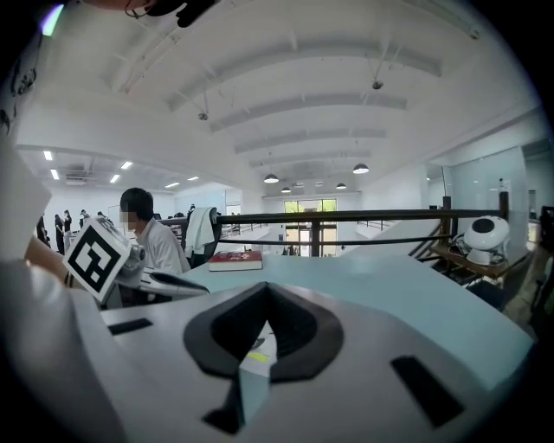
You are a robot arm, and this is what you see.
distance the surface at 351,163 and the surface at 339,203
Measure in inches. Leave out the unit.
75.7
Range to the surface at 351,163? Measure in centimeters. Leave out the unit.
488.8
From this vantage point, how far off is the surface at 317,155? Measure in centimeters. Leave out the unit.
469.5
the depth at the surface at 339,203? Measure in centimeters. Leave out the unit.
576.0
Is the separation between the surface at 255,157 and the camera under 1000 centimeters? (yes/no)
yes
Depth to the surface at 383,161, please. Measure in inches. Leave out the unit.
141.6
